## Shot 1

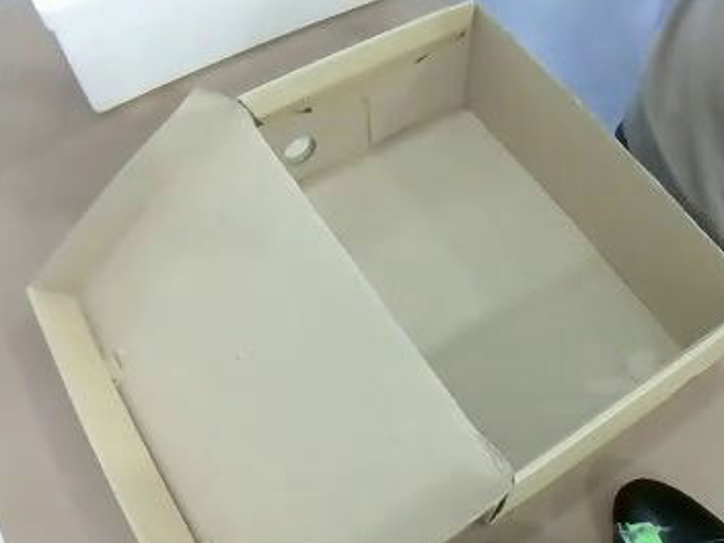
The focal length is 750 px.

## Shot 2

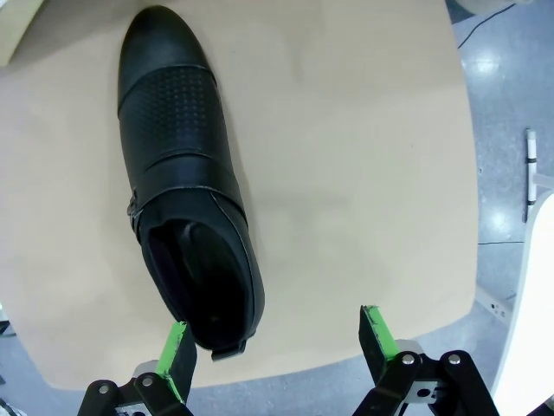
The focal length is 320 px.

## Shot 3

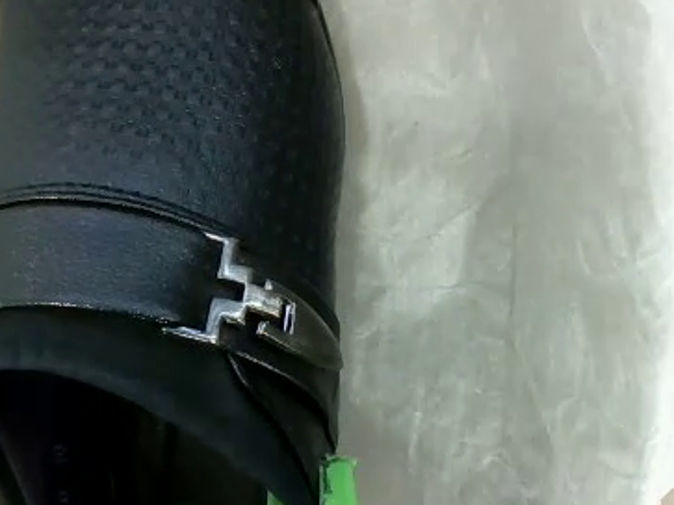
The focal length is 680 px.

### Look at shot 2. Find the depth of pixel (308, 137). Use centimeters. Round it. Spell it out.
Twenty-five centimetres

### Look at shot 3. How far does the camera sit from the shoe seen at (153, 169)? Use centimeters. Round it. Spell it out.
Eleven centimetres

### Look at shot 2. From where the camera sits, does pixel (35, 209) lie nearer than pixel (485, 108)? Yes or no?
Yes

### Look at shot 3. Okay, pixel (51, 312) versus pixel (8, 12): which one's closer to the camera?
Pixel (51, 312)

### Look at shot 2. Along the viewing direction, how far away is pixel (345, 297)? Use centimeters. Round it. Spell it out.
Twenty-eight centimetres

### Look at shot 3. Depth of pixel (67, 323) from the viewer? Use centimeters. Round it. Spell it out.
Nine centimetres

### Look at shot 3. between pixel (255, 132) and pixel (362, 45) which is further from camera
Pixel (362, 45)

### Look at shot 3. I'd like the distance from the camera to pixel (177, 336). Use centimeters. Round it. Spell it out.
Ten centimetres

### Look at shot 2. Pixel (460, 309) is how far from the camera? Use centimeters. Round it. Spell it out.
Twenty-seven centimetres

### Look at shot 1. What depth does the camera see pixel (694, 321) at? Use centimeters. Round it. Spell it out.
Forty-seven centimetres

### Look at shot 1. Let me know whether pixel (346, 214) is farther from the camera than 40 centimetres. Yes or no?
Yes

